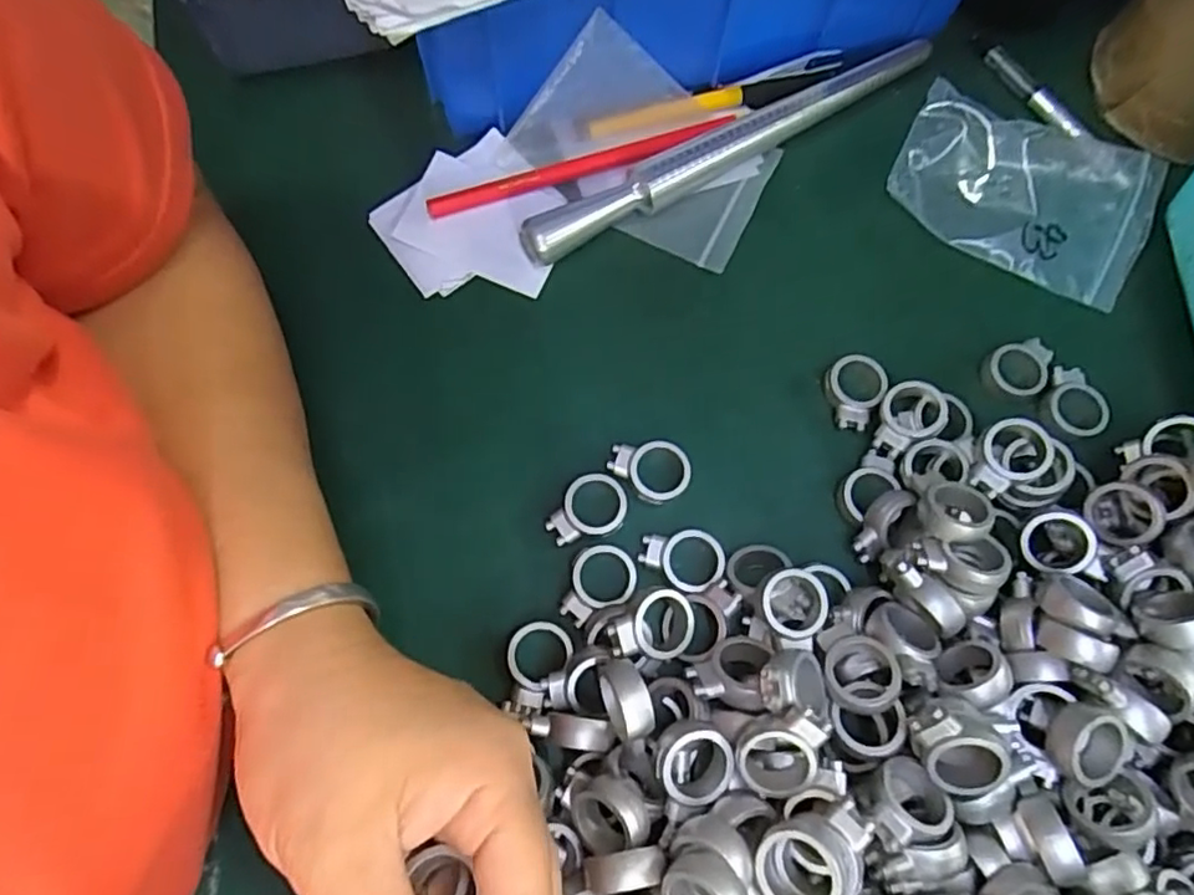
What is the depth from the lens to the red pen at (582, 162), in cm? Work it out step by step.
Edge pixels: (426, 209), (731, 121)
Physical size parallel to the image plane ≈ 15.4 cm
Size in pixels = √((731 - 426)² + (209 - 121)²) = 317 px
Focal length ≈ 710 px
Distance from the camera = focal length × physical size / size in pixels = 710 × 15.4 / 317 = 34.5 cm
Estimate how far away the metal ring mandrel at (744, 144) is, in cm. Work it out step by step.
Edge pixels: (523, 247), (932, 46)
Physical size parallel to the image plane ≈ 22.2 cm
Size in pixels = √((932 - 523)² + (247 - 46)²) = 456 px
Distance from the camera = focal length × physical size / size in pixels = 710 × 22.2 / 456 = 34.6 cm
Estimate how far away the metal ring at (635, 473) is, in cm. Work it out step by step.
Edge pixels: (606, 467), (692, 467)
Physical size parallel to the image plane ≈ 3.6 cm
Size in pixels = 692 - 606 = 86 px
Distance from the camera = focal length × physical size / size in pixels = 710 × 3.6 / 86 = 29.7 cm
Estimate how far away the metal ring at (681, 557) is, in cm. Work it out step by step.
Edge pixels: (638, 560), (726, 560)
Physical size parallel to the image plane ≈ 3.5 cm
Size in pixels = 726 - 638 = 88 px
Distance from the camera = focal length × physical size / size in pixels = 710 × 3.5 / 88 = 28.2 cm
